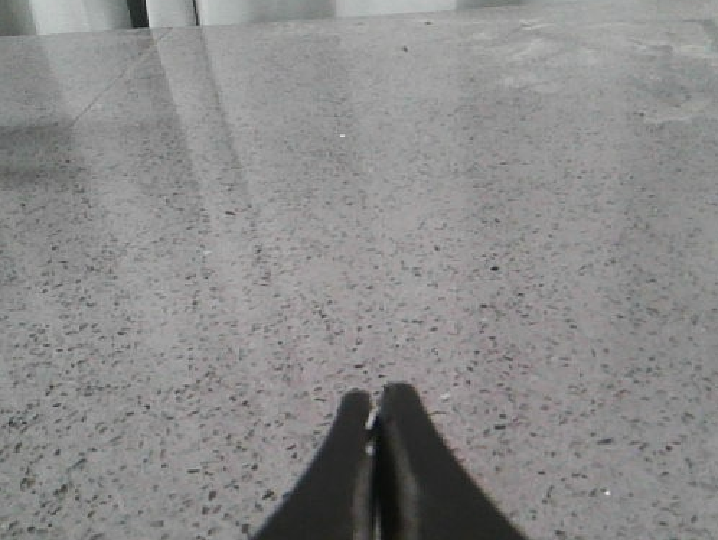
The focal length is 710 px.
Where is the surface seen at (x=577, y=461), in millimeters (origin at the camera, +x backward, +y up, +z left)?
(-194, -52, -59)

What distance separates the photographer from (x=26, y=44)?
24.69 inches

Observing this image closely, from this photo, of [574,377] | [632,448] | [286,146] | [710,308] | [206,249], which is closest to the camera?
[632,448]

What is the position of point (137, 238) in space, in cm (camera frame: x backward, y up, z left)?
(-31.8, 1.4, 9.8)

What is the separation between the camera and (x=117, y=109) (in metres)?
0.468

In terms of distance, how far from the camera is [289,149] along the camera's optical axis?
1.282ft

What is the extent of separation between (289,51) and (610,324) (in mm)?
391

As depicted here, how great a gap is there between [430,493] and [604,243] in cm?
22.5

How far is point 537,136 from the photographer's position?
381mm

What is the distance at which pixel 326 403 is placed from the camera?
0.220 metres

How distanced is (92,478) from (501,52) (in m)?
0.416

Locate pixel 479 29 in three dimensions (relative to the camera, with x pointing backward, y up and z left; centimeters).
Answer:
(-56.8, 19.4, -9.7)

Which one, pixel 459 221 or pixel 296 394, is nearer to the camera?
pixel 296 394

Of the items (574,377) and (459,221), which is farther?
(459,221)

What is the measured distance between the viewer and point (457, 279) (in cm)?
27.1

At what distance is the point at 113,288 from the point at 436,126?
8.07 inches

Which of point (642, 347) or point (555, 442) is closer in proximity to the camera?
point (555, 442)

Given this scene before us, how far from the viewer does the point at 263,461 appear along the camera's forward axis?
0.203 metres

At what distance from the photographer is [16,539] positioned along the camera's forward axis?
18.8 cm

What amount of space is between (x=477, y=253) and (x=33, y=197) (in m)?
0.227

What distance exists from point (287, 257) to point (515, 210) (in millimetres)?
103

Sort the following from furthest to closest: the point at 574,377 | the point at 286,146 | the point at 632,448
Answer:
the point at 286,146 → the point at 574,377 → the point at 632,448

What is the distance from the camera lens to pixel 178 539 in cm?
18.4
